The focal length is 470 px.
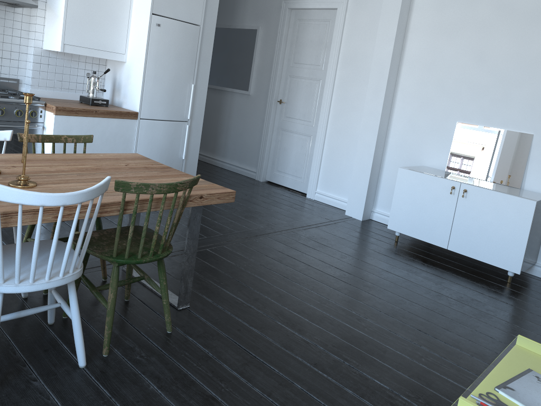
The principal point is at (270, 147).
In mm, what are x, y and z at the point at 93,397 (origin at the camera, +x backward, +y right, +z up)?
(-1837, -698, -986)

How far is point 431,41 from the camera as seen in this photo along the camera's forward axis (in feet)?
15.8

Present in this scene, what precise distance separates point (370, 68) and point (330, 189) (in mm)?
1515

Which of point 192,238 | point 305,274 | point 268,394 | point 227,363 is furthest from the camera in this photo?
point 305,274

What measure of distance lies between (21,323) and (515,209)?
356 centimetres

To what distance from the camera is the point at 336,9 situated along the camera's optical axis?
570 centimetres

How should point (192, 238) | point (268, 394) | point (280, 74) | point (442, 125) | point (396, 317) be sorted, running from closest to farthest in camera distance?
point (268, 394)
point (192, 238)
point (396, 317)
point (442, 125)
point (280, 74)

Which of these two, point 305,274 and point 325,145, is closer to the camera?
point 305,274

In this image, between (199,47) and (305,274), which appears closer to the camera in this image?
(305,274)

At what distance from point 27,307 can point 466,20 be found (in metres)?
4.40

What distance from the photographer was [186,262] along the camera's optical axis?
259 cm

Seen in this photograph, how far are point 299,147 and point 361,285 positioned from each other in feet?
9.52

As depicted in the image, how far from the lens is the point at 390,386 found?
7.21ft

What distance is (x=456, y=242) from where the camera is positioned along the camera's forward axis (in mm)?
4093

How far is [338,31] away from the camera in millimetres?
5578

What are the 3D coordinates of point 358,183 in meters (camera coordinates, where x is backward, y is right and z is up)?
(-5.18, 0.98, -0.40)

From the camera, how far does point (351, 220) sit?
5.09m

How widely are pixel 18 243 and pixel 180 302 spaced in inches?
44.8

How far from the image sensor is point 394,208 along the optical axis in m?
4.50

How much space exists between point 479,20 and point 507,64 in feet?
1.72

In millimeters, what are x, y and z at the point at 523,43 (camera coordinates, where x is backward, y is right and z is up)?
(-4252, 2315, 954)

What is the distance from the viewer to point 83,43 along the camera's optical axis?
425 cm

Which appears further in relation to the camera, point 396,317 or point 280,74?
point 280,74
